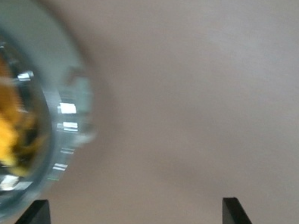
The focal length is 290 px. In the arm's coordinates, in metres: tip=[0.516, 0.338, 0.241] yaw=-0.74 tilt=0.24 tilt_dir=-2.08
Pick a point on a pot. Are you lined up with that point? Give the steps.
Pot: at (61, 114)
Going straight down, the gripper lands at: (137, 79)
Gap right in the image ≈ -0.069 m
Gap up in the image ≈ 0.005 m, ignoring height (the point only appears below the landing spot because of the viewpoint)
Image right, in the arm's axes = (cos(yaw), sin(yaw)) = (cos(-0.74), sin(-0.74)) = (0.738, -0.674)
Image up, in the arm's axes = (-sin(yaw), cos(yaw)) = (0.674, 0.738)
Move = gap right × image right + gap up × image up = -0.069 × (0.738, -0.674) + 0.005 × (0.674, 0.738) = (-0.048, 0.050) m
Goal = tip + move = (0.516, 0.338) + (-0.048, 0.050) = (0.468, 0.388) m
Distance to move = √((-0.048)² + 0.050²) = 0.069 m
Lined up (within 0.02 m)? 0.069 ≥ 0.02, so no
